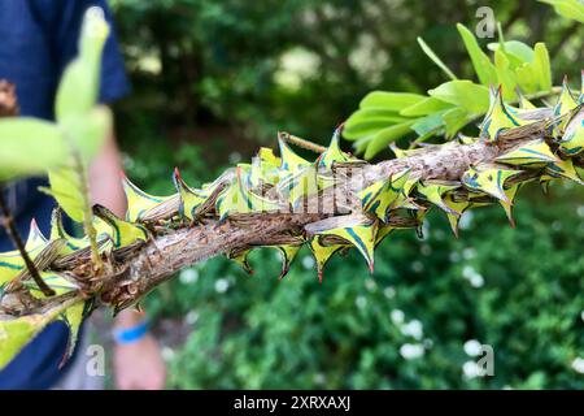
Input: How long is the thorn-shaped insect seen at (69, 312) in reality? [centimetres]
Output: 1.3 centimeters
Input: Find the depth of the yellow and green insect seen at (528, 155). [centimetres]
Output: 16.3 centimeters
